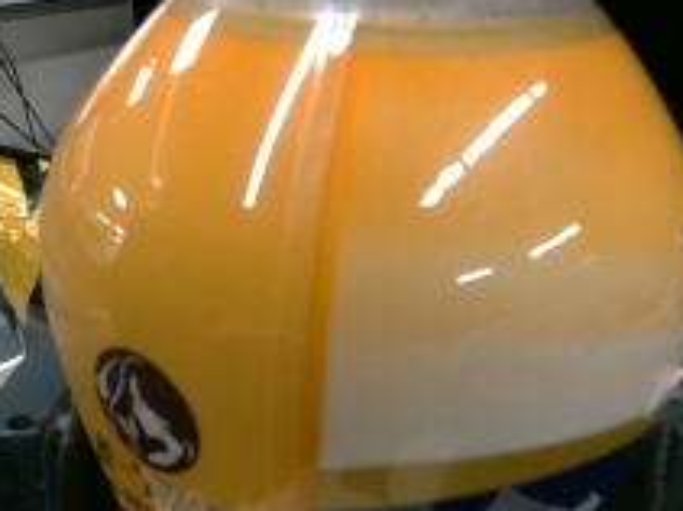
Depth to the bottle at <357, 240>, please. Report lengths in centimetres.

The depth is 5 cm.

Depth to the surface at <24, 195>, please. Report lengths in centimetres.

The depth is 24 cm.

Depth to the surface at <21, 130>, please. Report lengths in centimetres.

The depth is 148 cm.

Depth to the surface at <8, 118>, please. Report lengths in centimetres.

The depth is 145 cm.

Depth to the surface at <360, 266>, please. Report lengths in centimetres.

The depth is 5 cm.

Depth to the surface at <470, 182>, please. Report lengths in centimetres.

The depth is 5 cm.

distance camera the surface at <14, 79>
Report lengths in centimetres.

It's 144 cm away.

